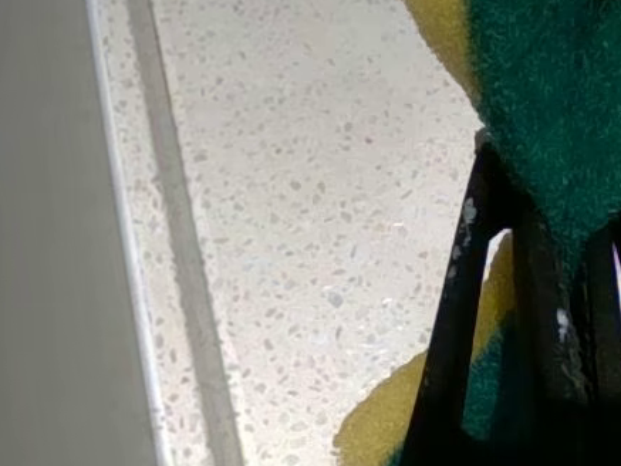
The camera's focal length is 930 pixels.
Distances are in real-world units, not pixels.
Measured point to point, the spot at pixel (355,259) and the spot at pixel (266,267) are 3.5 cm apart.
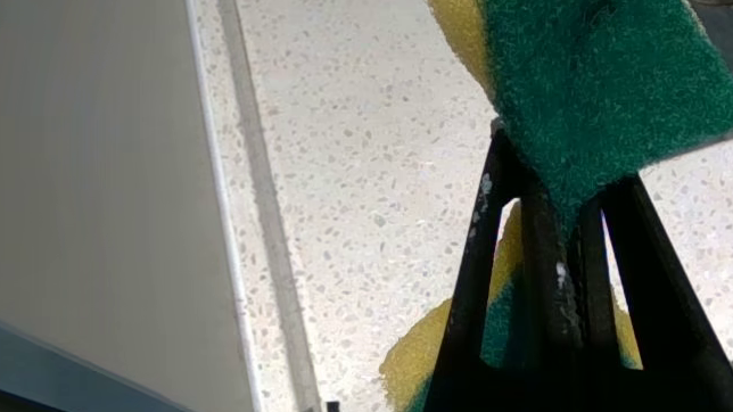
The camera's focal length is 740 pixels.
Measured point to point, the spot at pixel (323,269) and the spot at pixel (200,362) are 12.8 cm apart.
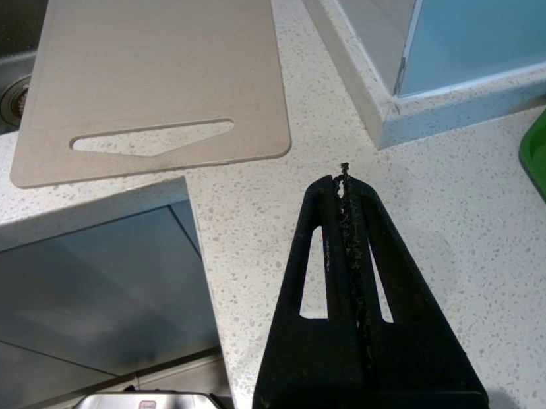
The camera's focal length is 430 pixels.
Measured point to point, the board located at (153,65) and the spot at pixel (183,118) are 7.5 cm apart.
